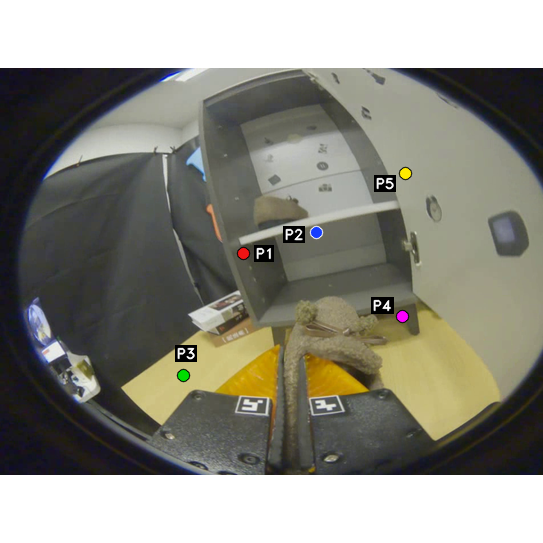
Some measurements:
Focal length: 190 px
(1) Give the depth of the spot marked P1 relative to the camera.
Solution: Approx. 408 millimeters
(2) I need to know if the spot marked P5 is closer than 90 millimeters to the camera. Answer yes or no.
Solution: No
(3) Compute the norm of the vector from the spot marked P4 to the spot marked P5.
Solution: Approx. 386 millimeters
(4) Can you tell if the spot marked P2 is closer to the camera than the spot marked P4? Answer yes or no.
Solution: No
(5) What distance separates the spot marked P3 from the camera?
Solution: Approx. 419 millimeters
